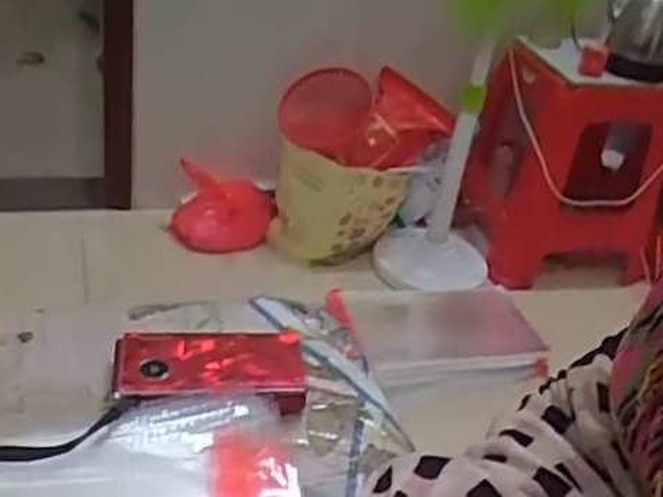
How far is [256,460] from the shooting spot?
0.384 metres

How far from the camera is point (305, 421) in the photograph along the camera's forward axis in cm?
45.1

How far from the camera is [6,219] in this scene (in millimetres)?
1950

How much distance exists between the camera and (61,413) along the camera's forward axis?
0.439 metres

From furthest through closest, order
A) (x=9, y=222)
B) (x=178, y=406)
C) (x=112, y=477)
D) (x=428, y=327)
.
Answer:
(x=9, y=222), (x=428, y=327), (x=178, y=406), (x=112, y=477)

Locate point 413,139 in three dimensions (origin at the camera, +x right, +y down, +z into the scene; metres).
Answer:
(0.212, -0.280, 2.118)

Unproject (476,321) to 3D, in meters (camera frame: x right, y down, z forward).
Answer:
(0.311, 0.157, 1.773)

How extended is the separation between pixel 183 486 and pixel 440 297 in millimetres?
1481

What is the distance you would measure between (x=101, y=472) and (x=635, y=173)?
7.920 feet

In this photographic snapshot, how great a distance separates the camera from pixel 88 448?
1.239 ft

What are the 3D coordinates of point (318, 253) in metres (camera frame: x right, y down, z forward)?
(-0.031, 0.012, 1.984)

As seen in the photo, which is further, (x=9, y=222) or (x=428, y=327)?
(x=9, y=222)

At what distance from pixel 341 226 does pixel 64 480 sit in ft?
5.211

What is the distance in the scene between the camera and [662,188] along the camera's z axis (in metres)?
2.133

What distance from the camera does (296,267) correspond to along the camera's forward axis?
2097 millimetres

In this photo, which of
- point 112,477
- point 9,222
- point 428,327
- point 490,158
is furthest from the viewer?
point 490,158

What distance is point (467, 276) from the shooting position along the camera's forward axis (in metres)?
2.051

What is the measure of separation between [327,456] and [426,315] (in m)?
1.332

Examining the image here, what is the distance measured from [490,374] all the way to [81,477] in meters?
1.414

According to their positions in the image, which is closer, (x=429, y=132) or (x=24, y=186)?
(x=24, y=186)

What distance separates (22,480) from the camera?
0.360 meters

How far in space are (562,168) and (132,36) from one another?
1032 millimetres
